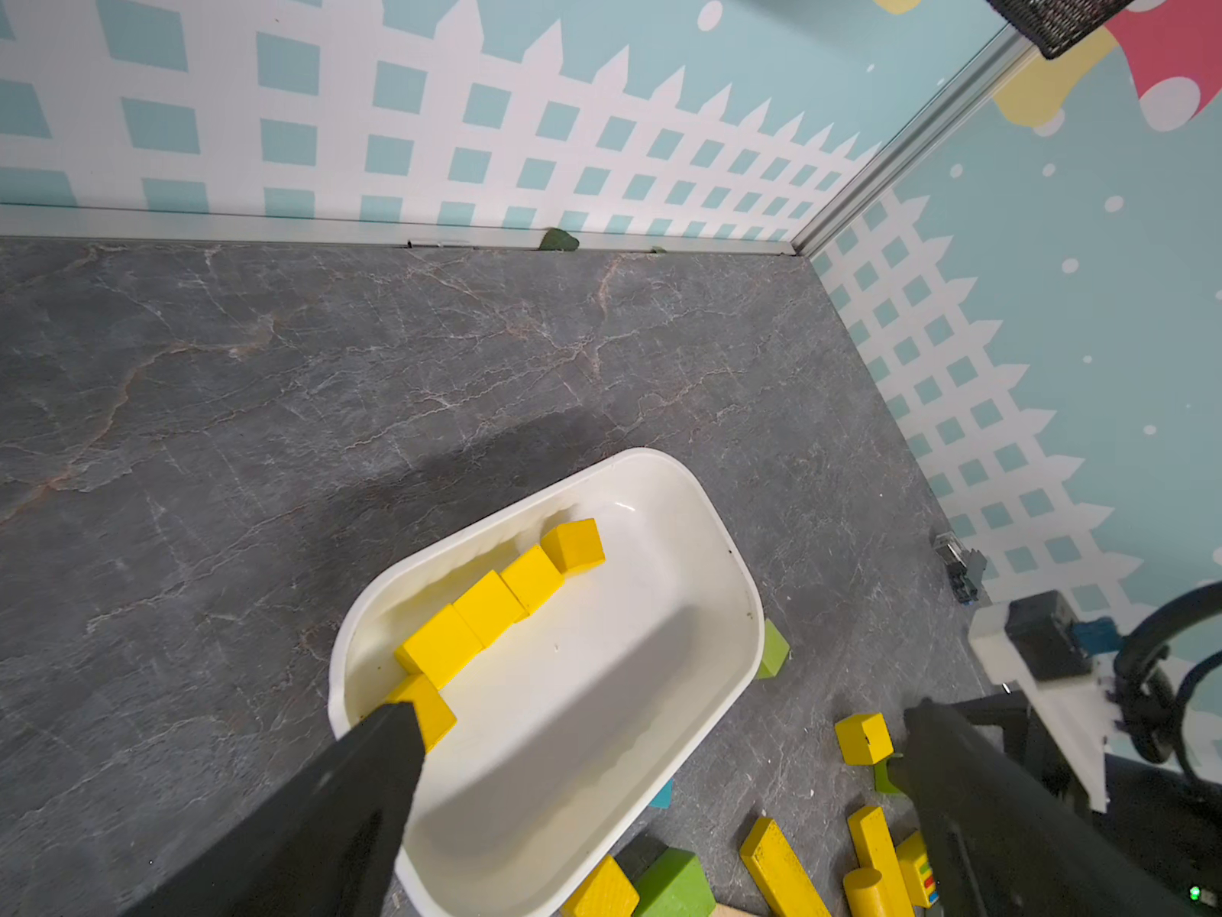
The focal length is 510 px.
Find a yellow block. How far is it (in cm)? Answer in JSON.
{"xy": [435, 654], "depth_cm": 26.7}
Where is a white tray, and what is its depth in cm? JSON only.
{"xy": [599, 692], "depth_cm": 33.5}
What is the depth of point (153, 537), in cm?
24.9
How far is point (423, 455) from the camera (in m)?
0.336
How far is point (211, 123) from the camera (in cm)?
29.9
